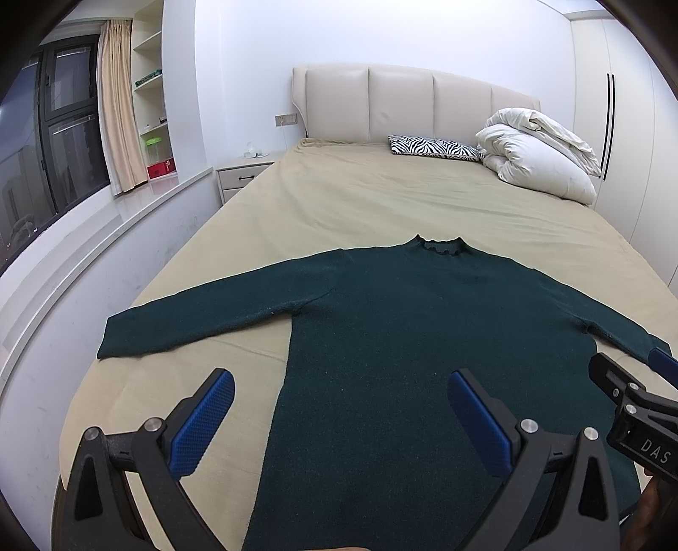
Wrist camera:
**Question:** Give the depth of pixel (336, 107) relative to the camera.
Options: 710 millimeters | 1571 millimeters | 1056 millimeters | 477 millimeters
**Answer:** 1571 millimeters

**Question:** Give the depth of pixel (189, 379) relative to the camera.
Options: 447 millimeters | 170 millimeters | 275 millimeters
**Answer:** 275 millimeters

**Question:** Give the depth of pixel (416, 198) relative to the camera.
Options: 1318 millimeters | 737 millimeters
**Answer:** 737 millimeters

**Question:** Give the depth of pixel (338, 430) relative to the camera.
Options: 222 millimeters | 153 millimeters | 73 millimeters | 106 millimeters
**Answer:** 222 millimeters

